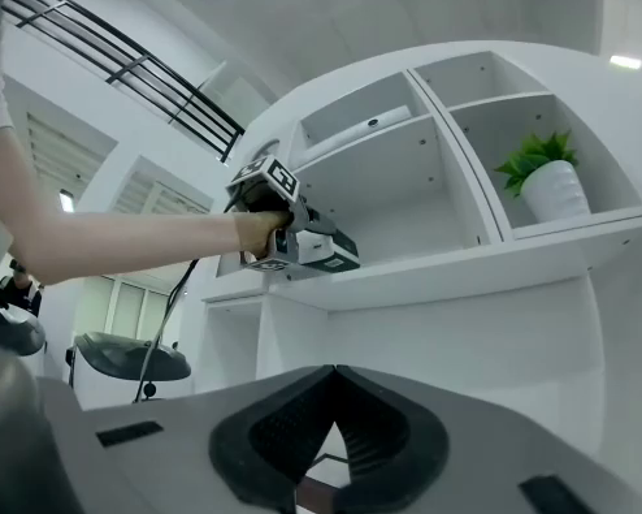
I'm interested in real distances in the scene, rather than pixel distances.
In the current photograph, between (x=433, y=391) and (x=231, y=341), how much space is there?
24.25 inches

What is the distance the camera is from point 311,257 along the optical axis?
0.373 metres

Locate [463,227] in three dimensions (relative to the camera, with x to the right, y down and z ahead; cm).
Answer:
(30.6, -7.0, 36.2)

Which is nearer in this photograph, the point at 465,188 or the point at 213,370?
the point at 465,188

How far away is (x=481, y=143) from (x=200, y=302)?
1.459 meters

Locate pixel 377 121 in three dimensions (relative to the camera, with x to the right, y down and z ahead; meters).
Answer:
(0.123, -0.312, 0.394)

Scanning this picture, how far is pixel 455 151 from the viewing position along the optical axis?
0.265 m

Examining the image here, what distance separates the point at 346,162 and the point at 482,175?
31.2 cm

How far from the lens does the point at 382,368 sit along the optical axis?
412mm

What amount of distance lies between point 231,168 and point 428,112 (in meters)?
1.888

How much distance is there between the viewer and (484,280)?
0.895ft

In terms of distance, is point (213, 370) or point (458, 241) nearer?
point (458, 241)

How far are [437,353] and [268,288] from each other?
0.394 m

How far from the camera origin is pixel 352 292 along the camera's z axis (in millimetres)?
360

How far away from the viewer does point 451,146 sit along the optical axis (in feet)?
0.895

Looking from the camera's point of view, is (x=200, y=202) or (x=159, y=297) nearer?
(x=200, y=202)

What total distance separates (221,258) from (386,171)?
1.709 feet

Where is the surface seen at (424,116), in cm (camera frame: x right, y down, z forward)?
(20.7, -29.8, 33.2)

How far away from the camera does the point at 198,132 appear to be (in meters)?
1.965

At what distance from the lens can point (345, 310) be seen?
53.2cm

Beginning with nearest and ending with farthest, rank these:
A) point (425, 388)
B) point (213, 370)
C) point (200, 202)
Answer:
point (425, 388) < point (213, 370) < point (200, 202)

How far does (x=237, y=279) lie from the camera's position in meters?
0.451

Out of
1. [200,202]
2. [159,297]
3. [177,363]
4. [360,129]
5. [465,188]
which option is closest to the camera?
[465,188]
